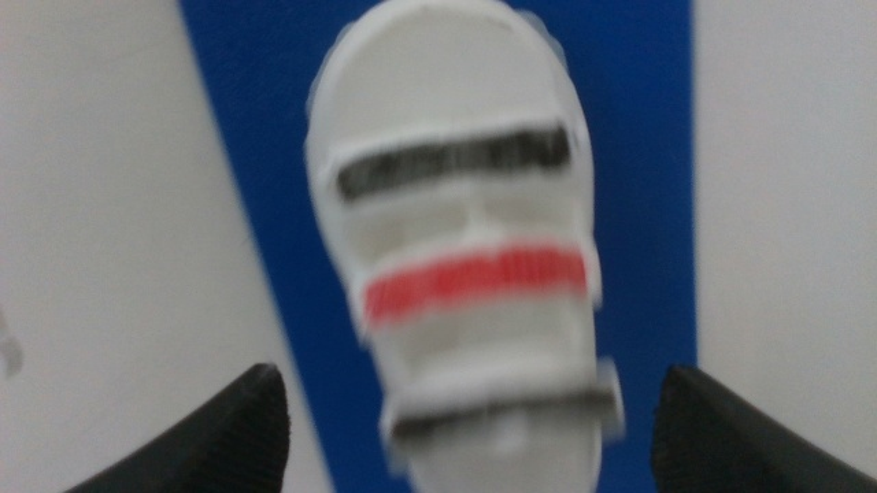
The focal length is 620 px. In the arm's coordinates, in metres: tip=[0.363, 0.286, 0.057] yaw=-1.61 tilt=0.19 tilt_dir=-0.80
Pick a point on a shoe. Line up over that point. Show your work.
Shoe: pixel (459, 274)
Going straight down, the gripper lands at: (467, 416)
Offset right in the image: about -0.001 m
Offset up in the image: about 0.028 m
Image right, in the arm's axes = (cos(yaw), sin(yaw)) = (cos(-1.61), sin(-1.61)) = (-0.039, -0.999)
Image up, in the arm's axes = (-sin(yaw), cos(yaw)) = (0.999, -0.039)
Move = offset right * image right + offset up * image up = -0.001 * (-0.039, -0.999) + 0.028 * (0.999, -0.039) = (0.028, 0.000) m
Target = tip + move = (0.363, 0.286) + (0.028, 0.000) = (0.391, 0.286) m
Distance to move = sqrt(0.028^2 + 0.000^2) = 0.028 m
Lined up to begin with (within 0.02 m)? 0.028 >= 0.02, so no
